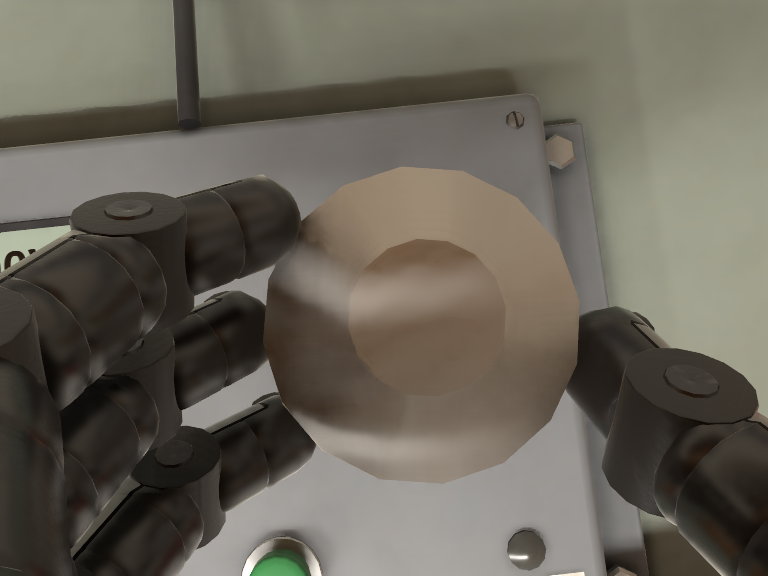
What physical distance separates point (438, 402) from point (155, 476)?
51 mm

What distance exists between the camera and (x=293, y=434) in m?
0.136

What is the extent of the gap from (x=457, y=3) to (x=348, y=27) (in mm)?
52

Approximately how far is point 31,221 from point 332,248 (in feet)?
0.671

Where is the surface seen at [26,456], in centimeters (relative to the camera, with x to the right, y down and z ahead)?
(-3.1, 1.4, 6.1)

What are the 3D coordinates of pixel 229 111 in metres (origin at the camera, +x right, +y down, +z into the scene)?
(-0.070, -0.080, 0.323)

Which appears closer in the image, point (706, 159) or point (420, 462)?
point (420, 462)

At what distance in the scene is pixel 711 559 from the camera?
9.8 cm

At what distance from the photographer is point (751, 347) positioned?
1.025 ft

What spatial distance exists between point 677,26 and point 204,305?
0.950 feet

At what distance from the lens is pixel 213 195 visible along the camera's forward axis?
11.1 centimetres

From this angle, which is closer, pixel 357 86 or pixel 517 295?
pixel 517 295

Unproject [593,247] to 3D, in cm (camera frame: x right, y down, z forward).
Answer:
(9.1, -1.8, 30.9)

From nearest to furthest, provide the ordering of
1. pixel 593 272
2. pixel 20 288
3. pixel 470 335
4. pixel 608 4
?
1. pixel 20 288
2. pixel 470 335
3. pixel 593 272
4. pixel 608 4

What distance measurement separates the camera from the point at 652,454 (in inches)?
4.23

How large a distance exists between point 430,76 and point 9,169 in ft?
0.593

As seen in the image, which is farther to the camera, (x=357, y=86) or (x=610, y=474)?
(x=357, y=86)

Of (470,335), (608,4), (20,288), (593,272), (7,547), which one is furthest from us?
(608,4)

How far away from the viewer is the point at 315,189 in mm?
278

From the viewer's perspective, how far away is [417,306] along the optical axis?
0.108 metres

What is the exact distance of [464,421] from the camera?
4.37 inches

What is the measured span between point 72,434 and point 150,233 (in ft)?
0.095

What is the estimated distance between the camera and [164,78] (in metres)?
0.325
